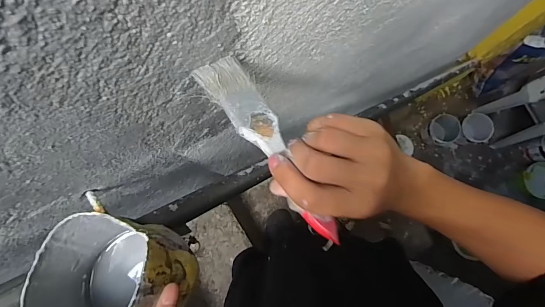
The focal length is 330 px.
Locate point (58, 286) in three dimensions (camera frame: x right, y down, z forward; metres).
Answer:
(-0.163, 0.102, 0.249)

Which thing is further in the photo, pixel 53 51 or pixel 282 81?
pixel 282 81

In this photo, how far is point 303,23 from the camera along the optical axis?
0.311 meters

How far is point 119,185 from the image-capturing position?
42.7 cm

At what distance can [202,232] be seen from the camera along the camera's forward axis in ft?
3.887

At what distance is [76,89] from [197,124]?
18.8 centimetres

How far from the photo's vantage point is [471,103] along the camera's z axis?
2039 mm

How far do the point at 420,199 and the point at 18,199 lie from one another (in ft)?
1.184

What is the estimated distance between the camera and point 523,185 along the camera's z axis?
194.9cm

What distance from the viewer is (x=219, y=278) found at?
115.8 centimetres

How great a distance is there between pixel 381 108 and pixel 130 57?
0.643 meters

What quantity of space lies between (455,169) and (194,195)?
2.019m

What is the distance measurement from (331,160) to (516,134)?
85.26 inches

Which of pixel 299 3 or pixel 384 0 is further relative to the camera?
pixel 384 0

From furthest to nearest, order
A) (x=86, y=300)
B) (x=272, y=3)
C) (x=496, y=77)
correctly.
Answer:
1. (x=496, y=77)
2. (x=86, y=300)
3. (x=272, y=3)

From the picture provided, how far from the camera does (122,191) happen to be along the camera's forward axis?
0.454 meters

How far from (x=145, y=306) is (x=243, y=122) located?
15.1 centimetres

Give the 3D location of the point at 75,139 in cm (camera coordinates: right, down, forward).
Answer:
(-15.7, -1.1, 26.1)

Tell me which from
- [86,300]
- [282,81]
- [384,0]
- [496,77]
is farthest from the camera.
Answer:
[496,77]

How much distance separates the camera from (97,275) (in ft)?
0.964

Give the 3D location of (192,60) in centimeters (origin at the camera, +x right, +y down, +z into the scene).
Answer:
(-6.3, -7.3, 25.7)

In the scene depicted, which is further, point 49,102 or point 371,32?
point 371,32

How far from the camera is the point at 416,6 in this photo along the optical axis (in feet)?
1.500
